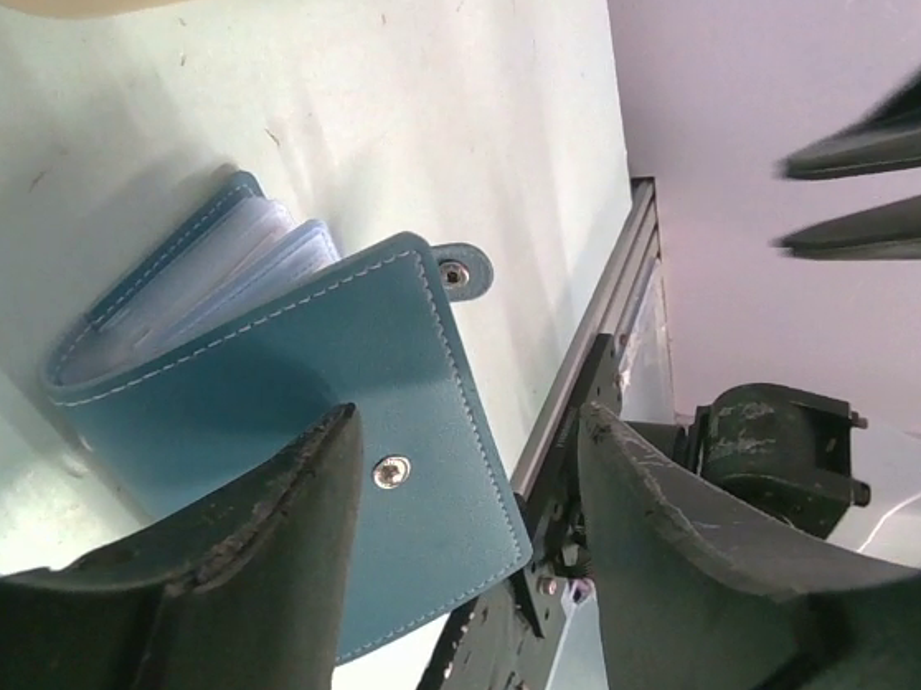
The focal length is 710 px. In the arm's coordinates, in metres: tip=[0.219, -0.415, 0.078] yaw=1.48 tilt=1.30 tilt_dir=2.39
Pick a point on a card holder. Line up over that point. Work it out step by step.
Card holder: at (182, 420)
Where the gripper would land: (426, 414)
Offset right in the image ≈ -0.032 m
Offset up in the image ≈ 0.001 m
Image right, in the arm's axes = (cos(yaw), sin(yaw)) = (cos(1.48), sin(1.48)) = (0.091, 0.996)
Image up, in the arm's axes = (-sin(yaw), cos(yaw)) = (-0.996, 0.091)
Move = offset right × image right + offset up × image up = -0.032 × (0.091, 0.996) + 0.001 × (-0.996, 0.091) = (-0.004, -0.032) m
Target = tip + move = (0.219, -0.415) + (-0.004, -0.032) = (0.215, -0.447) m
Length of the move = √((-0.004)² + (-0.032)²) = 0.032 m
Already lined up (within 0.02 m)? 0.032 ≥ 0.02, so no
